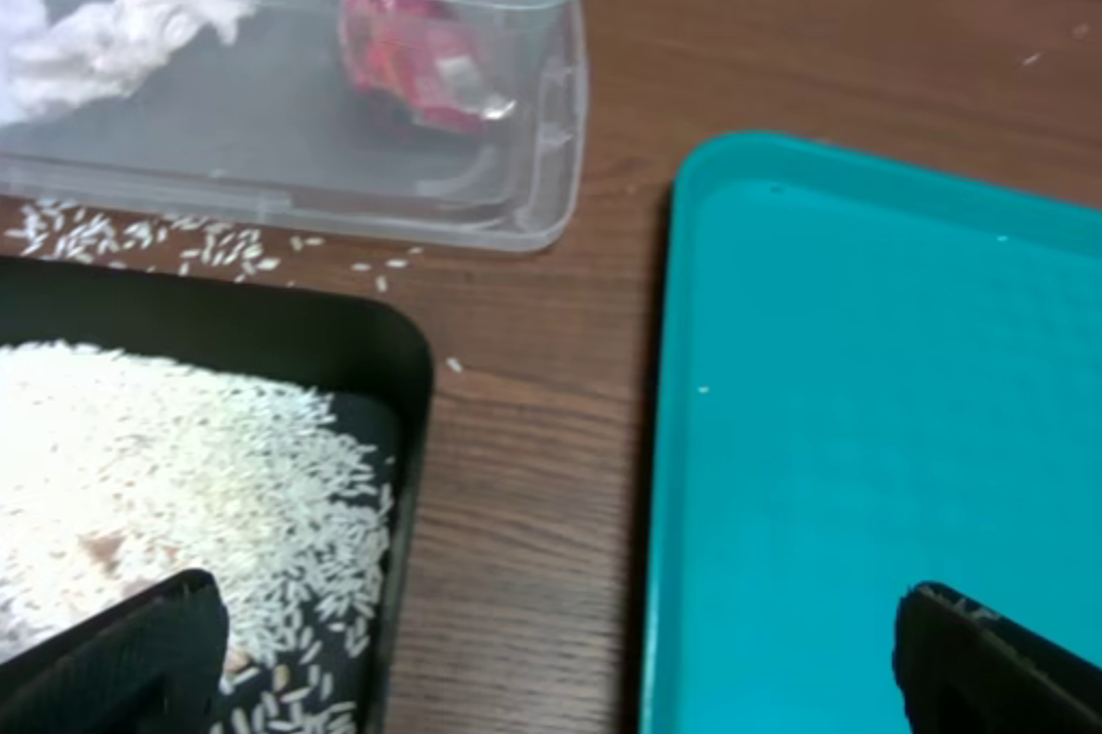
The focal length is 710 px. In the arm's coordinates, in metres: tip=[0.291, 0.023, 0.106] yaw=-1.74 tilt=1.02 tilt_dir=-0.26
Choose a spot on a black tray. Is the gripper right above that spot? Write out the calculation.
Black tray: at (330, 341)
Where the gripper would land: (498, 703)
Gap right in the picture: about -0.058 m
Gap up in the picture: about 0.095 m
Picture right, in the arm's axes = (cos(yaw), sin(yaw)) = (cos(-1.74), sin(-1.74)) = (-0.168, -0.986)
Picture up, in the arm's axes = (-sin(yaw), cos(yaw)) = (0.986, -0.168)
Move = gap right * picture right + gap up * picture up = -0.058 * (-0.168, -0.986) + 0.095 * (0.986, -0.168) = (0.103, 0.041) m
New position = tip + move = (0.291, 0.023) + (0.103, 0.041) = (0.394, 0.064) m
Length of the move = sqrt(0.103^2 + 0.041^2) = 0.111 m
Lined up (within 0.02 m)? 0.111 >= 0.02, so no
